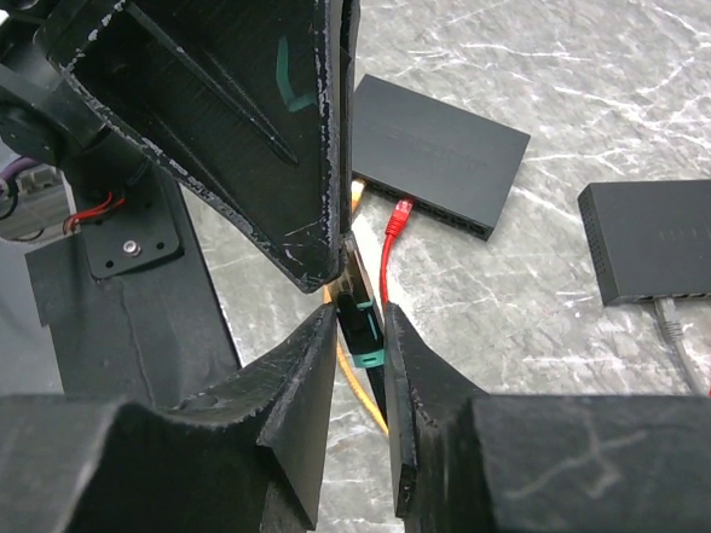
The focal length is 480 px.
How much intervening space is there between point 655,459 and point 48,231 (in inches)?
17.86

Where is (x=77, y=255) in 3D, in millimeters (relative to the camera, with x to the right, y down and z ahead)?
(-220, -9, 384)

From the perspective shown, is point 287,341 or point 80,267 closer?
point 287,341

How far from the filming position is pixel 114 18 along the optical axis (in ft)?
0.34

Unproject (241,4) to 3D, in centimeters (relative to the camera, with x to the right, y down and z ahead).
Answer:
(-2.6, -6.1, 11.0)

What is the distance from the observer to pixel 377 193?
0.41 m

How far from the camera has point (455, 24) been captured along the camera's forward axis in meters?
0.48

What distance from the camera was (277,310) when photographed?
0.37 meters

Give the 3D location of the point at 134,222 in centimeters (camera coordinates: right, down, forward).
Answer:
(-17.8, -3.5, 38.9)

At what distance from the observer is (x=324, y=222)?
127 mm

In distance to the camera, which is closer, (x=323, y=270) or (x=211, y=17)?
(x=211, y=17)

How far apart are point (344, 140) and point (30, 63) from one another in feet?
0.85

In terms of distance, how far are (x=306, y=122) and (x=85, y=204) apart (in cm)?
34.7

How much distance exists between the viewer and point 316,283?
5.30 inches

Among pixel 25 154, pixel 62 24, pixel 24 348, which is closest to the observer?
pixel 62 24

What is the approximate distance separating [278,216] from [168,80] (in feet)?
0.14

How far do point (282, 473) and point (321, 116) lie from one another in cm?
8.0

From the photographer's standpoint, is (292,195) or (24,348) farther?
(24,348)

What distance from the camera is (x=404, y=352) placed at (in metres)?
0.10

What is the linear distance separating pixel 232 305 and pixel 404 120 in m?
0.21

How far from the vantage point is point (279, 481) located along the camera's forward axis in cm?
7.9

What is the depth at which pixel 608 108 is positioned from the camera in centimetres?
44.4

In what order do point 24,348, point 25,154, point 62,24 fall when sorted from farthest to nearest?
1. point 24,348
2. point 25,154
3. point 62,24
